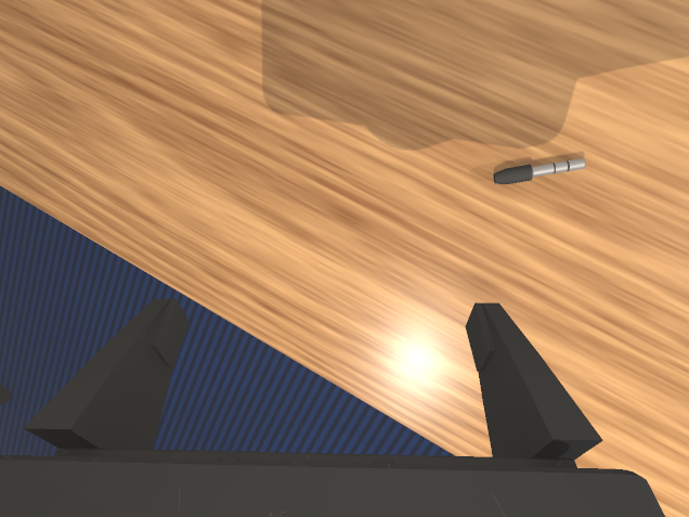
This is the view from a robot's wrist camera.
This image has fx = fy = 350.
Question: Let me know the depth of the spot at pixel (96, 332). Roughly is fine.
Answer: I'd estimate 57 inches.

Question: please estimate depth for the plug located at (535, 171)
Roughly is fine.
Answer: The depth is 9 inches.

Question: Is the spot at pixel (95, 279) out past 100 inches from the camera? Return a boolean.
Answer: false

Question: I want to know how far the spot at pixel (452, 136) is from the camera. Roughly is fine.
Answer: Estimated at 9 inches.

